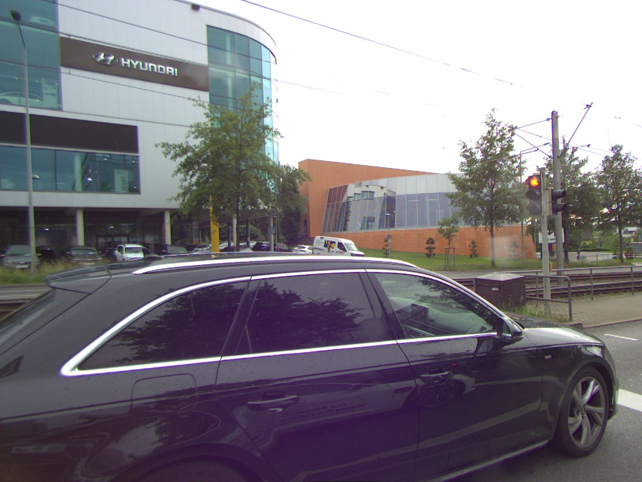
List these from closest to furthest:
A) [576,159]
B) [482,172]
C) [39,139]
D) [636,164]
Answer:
[39,139]
[482,172]
[576,159]
[636,164]

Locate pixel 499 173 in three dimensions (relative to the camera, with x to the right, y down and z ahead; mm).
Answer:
(16089, -5851, 34693)

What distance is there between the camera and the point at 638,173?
45197 mm

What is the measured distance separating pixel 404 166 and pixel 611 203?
35622 mm

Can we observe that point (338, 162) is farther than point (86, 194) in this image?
Yes

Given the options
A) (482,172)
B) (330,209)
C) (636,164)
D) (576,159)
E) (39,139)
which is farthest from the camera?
(330,209)

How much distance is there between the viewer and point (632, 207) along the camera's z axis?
141 feet

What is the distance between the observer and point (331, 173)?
65960 millimetres

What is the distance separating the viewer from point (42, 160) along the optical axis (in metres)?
29.0

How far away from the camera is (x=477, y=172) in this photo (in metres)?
35.5

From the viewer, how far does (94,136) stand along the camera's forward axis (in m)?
30.5

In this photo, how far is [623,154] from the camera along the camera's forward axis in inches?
1828

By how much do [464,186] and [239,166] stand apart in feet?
69.3

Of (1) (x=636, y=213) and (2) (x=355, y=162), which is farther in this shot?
(2) (x=355, y=162)

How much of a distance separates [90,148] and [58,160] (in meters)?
2.23

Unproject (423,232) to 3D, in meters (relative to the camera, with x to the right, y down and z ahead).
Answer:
(13.78, -1.10, 52.43)

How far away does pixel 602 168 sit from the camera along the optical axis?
47.1m

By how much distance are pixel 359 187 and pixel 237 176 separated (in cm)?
3676

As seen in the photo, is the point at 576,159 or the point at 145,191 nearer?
the point at 145,191

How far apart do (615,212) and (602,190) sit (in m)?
5.00

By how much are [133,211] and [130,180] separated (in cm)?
931

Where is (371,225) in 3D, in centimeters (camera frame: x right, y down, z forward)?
(717, -205, 5552)

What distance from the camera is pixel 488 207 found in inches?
1354
